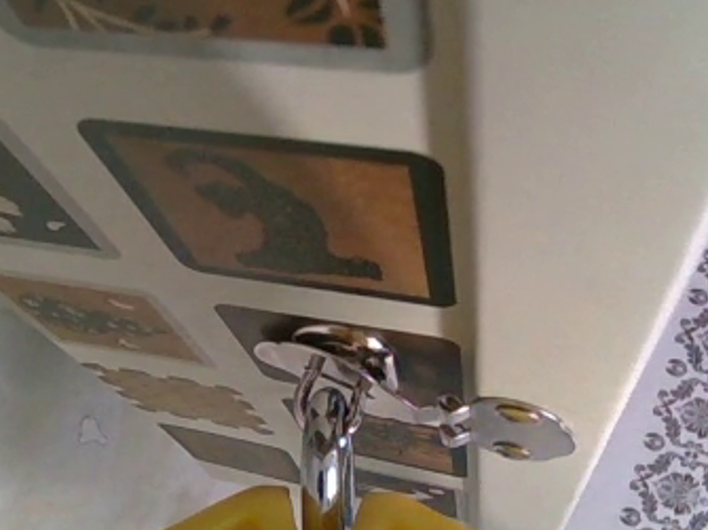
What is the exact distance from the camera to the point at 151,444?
0.247m

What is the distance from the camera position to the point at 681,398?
65.7 centimetres

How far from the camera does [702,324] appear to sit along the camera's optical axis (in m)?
0.666

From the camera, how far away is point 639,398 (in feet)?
2.178

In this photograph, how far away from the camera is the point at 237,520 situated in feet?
0.272

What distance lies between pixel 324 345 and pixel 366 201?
0.029 meters

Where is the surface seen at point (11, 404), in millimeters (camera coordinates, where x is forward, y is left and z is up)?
(178, 74, -30)

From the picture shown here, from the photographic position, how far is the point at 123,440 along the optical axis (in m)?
0.230

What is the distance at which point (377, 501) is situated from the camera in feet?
0.289

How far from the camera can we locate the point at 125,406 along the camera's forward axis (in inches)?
8.84

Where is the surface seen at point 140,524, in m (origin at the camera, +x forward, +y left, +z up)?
(0.257, 0.066, -0.080)

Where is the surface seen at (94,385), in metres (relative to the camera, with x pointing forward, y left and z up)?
(0.206, 0.065, -0.030)

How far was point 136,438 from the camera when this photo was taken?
0.236 m

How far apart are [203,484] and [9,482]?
0.376 ft
